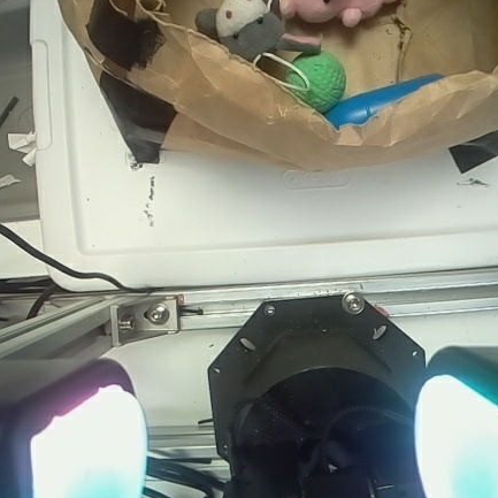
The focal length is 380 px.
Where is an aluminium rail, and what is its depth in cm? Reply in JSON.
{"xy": [227, 305], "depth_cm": 30.5}
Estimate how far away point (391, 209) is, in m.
0.285
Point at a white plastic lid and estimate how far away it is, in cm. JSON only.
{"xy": [319, 216], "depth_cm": 29.1}
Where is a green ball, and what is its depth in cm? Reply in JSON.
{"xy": [319, 78], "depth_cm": 24.2}
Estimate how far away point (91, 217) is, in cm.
31.1
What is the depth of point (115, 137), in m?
0.306
